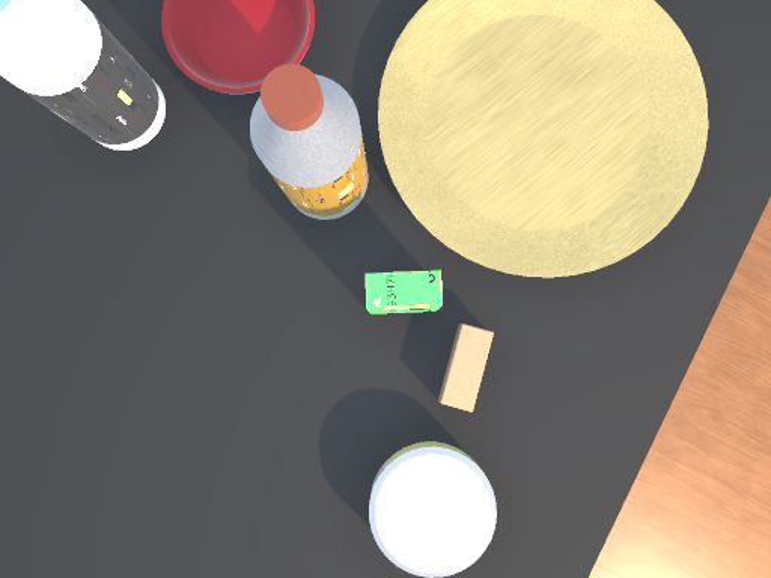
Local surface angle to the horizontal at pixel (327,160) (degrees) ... 61
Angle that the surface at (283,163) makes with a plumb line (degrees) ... 29
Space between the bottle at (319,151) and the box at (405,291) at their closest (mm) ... 54
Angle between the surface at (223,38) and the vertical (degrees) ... 90
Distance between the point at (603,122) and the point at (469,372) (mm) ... 211
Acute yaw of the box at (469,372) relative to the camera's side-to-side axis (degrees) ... 74
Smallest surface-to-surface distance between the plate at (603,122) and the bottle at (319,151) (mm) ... 13
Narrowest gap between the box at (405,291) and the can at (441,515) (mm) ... 92
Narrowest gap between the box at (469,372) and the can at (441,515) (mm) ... 27
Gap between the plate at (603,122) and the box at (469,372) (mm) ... 43
